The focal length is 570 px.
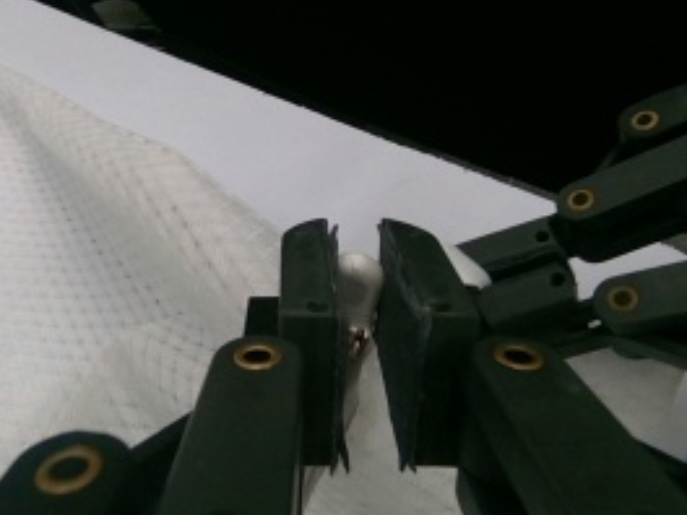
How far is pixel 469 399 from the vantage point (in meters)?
0.07

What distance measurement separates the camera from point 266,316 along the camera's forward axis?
0.287 ft

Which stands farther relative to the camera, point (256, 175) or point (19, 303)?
point (256, 175)

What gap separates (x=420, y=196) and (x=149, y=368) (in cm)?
15.4

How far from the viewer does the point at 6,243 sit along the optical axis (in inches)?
8.75

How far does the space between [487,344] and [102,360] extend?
0.528 ft

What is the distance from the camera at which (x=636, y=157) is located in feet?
0.39

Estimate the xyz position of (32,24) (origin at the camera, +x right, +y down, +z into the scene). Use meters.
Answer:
(-0.200, -0.150, 0.342)

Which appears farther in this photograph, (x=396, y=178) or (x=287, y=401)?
(x=396, y=178)

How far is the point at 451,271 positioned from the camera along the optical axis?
0.279 ft

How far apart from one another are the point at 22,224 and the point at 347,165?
0.511 feet

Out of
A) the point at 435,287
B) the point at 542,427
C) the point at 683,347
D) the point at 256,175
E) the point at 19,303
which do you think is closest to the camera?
the point at 542,427

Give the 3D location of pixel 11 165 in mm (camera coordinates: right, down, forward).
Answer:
(-157, -44, 253)

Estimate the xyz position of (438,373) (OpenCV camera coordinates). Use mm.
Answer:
(12, 15, 76)

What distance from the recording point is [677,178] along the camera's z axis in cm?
11.4

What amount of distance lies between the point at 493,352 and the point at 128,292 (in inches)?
6.90

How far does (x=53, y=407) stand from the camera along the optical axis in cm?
18.1

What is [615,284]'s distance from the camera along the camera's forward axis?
109 mm

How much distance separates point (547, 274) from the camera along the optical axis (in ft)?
0.38

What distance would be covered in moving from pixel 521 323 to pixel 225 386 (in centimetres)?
7.2

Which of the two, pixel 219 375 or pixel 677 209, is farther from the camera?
pixel 677 209

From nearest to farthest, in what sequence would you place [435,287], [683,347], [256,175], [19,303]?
[435,287] → [683,347] → [19,303] → [256,175]
